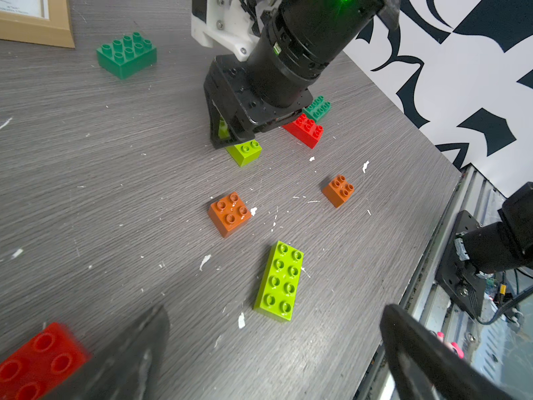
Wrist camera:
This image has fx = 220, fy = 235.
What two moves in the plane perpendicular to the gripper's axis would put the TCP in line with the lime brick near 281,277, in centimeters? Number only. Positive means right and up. 1, -8
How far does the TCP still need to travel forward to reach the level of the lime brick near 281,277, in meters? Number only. 0.10
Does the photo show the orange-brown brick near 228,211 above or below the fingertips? Above.
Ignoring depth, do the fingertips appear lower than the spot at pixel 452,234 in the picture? Yes.
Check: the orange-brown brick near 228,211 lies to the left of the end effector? Yes.
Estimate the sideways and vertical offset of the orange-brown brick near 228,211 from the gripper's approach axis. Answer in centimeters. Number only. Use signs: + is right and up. -4, -3
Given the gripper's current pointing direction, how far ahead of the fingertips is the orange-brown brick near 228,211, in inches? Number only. 5
